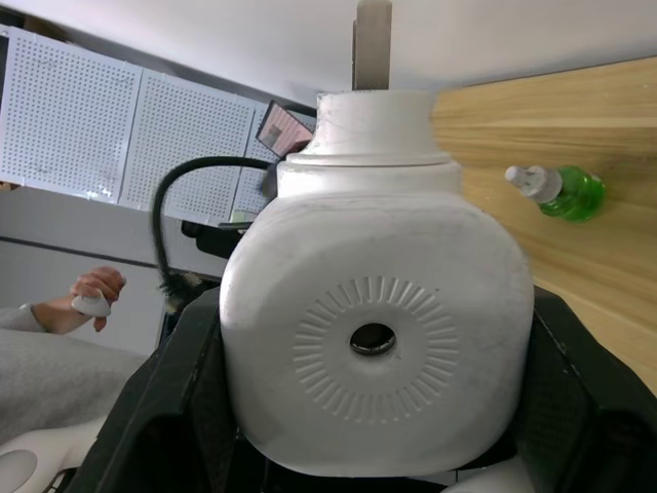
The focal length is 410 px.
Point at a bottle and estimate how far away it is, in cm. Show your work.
Position in the image: (569, 194)
Edges: (547, 214), (559, 167)
Size in pixels = sqrt((559 - 547)^2 + (214 - 167)^2) = 49 px
True size ≈ 3.9 cm
Distance = focal length * true size / size in pixels = 410 * 3.9 / 49 = 32.6 cm
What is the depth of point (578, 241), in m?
0.340
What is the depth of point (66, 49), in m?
1.099
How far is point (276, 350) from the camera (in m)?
0.070
